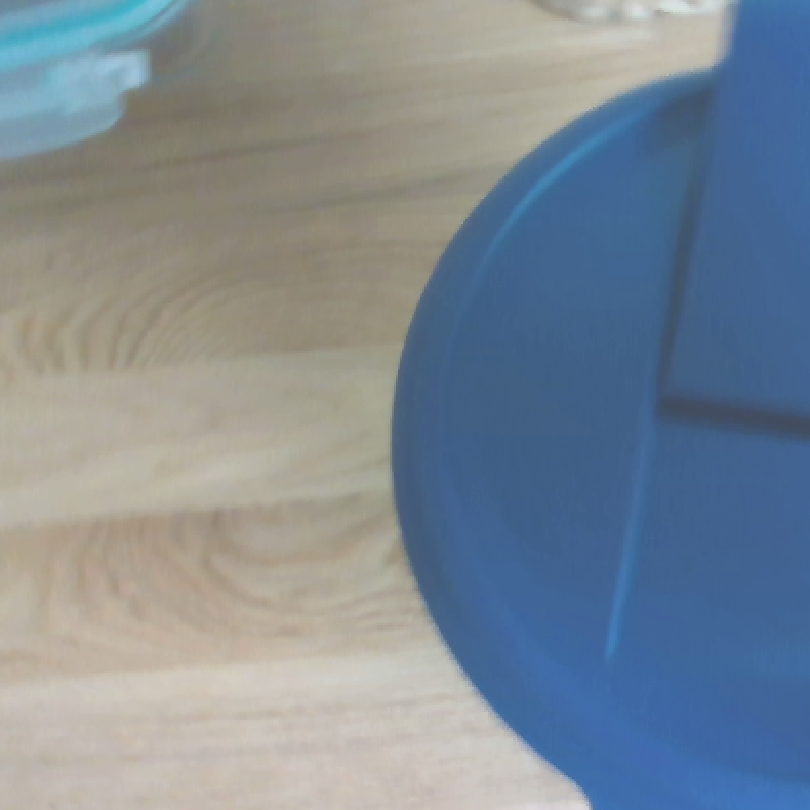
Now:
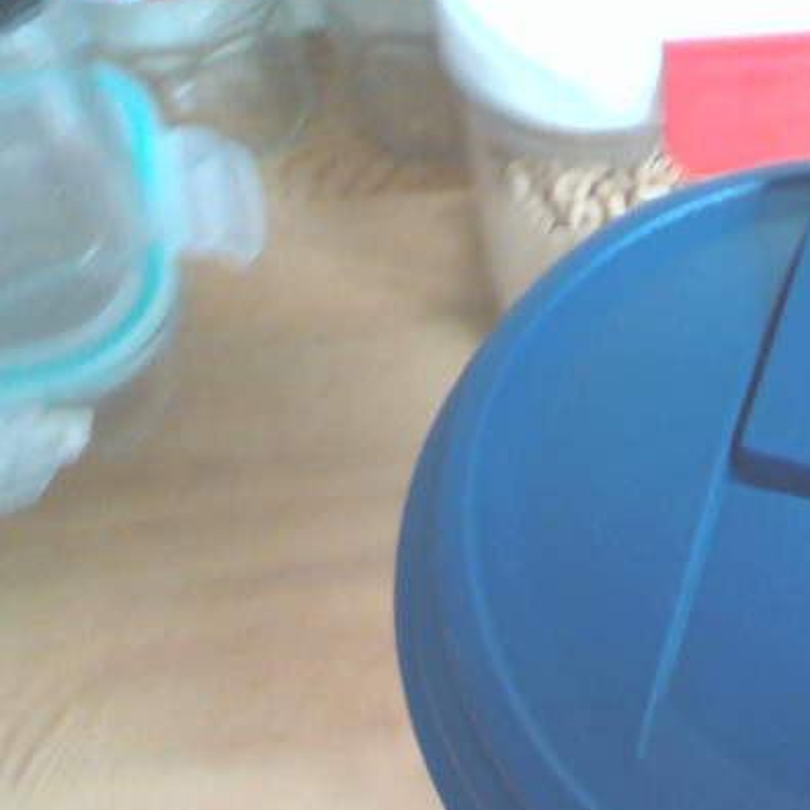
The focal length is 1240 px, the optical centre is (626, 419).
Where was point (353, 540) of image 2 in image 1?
[389, 165]
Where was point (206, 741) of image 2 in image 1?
[280, 335]
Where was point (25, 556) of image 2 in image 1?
[111, 179]
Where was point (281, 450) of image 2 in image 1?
[320, 81]
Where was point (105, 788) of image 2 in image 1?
[204, 371]
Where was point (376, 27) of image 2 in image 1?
out of view
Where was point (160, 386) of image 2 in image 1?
[207, 20]
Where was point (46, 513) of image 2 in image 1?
[122, 141]
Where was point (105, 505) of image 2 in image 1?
[172, 133]
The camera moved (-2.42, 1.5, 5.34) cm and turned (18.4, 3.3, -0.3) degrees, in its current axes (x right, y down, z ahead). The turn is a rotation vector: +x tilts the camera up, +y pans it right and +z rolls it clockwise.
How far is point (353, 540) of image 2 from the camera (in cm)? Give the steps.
In image 1: (389, 165)
Lens distortion: small
Without the rotation = (389, 165) rotated by (-18.4, -3.3, 0.3) degrees = (318, 565)
Disparity in x = 318 - 353 = -35 px
Pixels from centre = 318 - 626 = -308 px
Depth = (focal length * move right - pixels from centre * move ahead) / disparity = (1240 * (-2.42) - (-308) * 5.34) / (-35) = (-3000.8 - (-1644.72)) / (-35) = -1356.08 / (-35) = 38.7 cm
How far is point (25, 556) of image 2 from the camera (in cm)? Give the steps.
In image 1: (111, 179)
Lens distortion: too large to triangulate
Estimated depth ~ 38.0 cm
